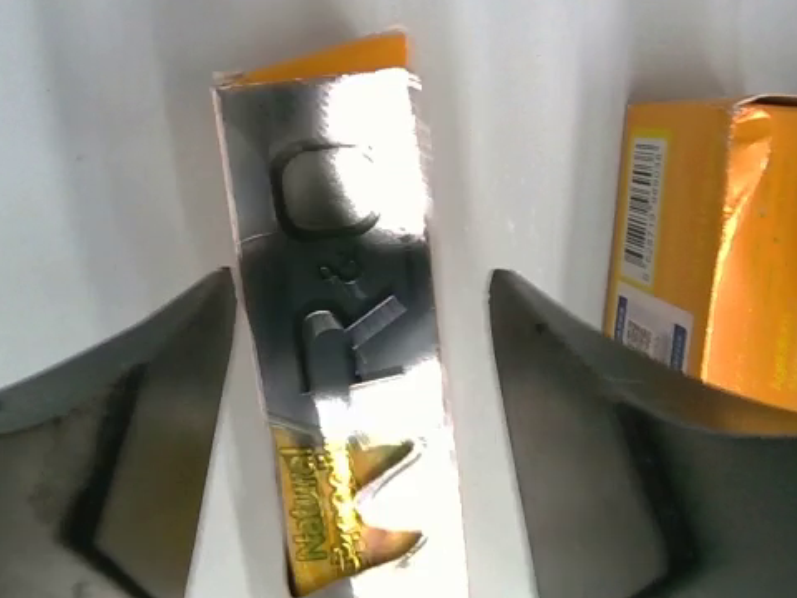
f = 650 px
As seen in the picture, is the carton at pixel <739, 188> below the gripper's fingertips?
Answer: No.
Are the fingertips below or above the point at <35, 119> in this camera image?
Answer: The fingertips appear below the point at <35, 119> in the camera image.
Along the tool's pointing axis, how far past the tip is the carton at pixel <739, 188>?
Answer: About 1.0 inches, forward only.
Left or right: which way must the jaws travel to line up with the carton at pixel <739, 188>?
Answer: I'm going with right.
